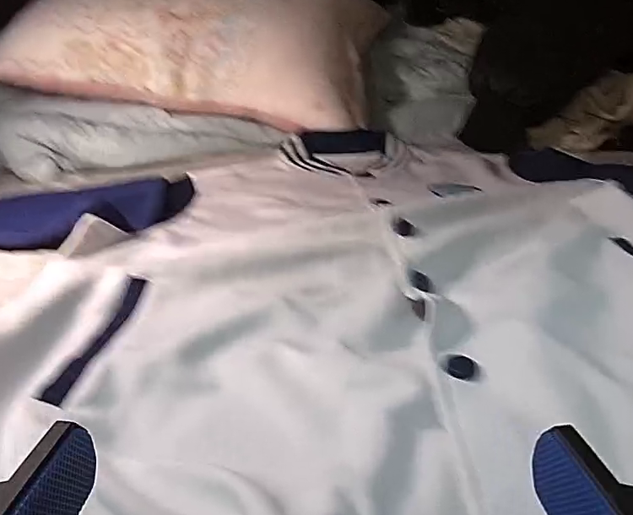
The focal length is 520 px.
Prompt: Work out how far the white varsity jacket at (296,355) is from the camera's viewpoint. Roughly is fine.
Response: Seen from the camera, the white varsity jacket at (296,355) lies at a depth of 28 cm.

Prompt: Give a pixel on a pink pillow, and its distance along the optical axis in centimetres.
Response: (186,51), 74 cm

Prompt: Of pixel (315,245) and pixel (408,104), which lies nearer to the camera?
Response: Between pixel (408,104) and pixel (315,245), the nearer to the camera turns out to be pixel (315,245).

